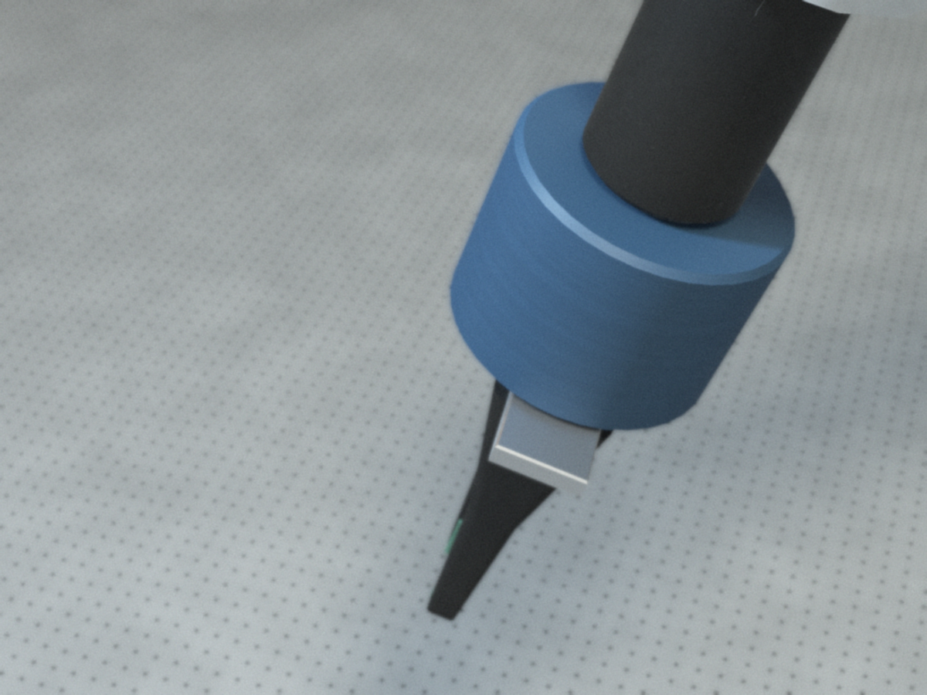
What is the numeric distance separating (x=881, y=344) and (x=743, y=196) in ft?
2.788

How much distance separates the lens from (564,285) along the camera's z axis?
35.4cm

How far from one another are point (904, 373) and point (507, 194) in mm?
841

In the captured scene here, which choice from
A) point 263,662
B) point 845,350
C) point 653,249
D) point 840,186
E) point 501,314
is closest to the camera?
point 653,249

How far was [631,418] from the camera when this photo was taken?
0.378 metres

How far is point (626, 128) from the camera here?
0.345 meters

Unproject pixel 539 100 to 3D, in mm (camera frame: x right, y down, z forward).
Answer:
(18, -59, 375)

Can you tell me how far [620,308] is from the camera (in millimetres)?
352

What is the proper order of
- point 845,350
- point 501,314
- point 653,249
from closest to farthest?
point 653,249
point 501,314
point 845,350

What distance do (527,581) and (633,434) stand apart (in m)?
0.161

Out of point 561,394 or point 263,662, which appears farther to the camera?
point 263,662

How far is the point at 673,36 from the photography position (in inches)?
12.90

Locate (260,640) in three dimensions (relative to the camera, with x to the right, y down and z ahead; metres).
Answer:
(-0.122, 0.176, 0.940)

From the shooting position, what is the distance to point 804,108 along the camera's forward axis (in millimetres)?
1456

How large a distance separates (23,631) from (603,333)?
26.89 inches

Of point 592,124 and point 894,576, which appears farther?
point 894,576

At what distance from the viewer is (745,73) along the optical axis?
325mm

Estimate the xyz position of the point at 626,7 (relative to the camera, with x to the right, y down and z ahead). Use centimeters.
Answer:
(17.0, -35.4, 162.7)

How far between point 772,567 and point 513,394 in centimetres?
64.6

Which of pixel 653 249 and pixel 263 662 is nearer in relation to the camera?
pixel 653 249

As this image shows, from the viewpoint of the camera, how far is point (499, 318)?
1.220ft

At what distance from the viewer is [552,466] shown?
36.8 centimetres
